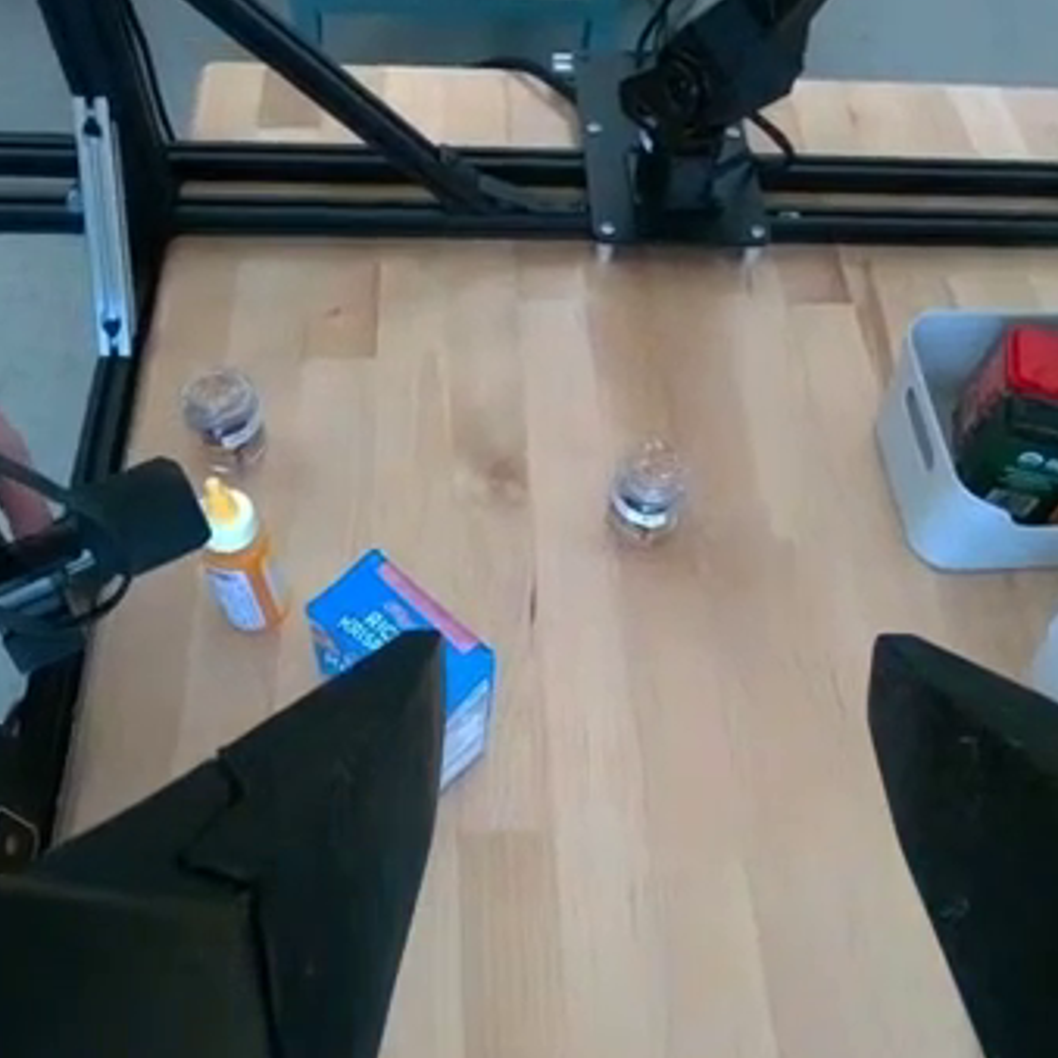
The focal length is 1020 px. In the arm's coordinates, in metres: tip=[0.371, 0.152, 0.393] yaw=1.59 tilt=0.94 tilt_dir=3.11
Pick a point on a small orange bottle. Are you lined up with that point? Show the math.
Small orange bottle: at (248, 588)
Spot straight below the gripper: (542, 1047)
Error right in the picture ≈ -0.152 m
Error up in the picture ≈ 0.199 m
Picture right, in the arm's axes = (cos(yaw), sin(yaw)) = (cos(1.59), sin(1.59)) = (-0.019, 1.000)
Picture up, in the arm's axes = (-sin(yaw), cos(yaw)) = (-1.000, -0.019)
Move = error right × picture right + error up × picture up = -0.152 × (-0.019, 1.000) + 0.199 × (-1.000, -0.019) = (-0.196, -0.156) m
New position = tip + move = (0.371, 0.152) + (-0.196, -0.156) = (0.175, -0.004) m
Length of the move = √((-0.196)² + (-0.156)²) = 0.251 m
Lined up (within 0.02 m)? 0.251 ≥ 0.02, so no
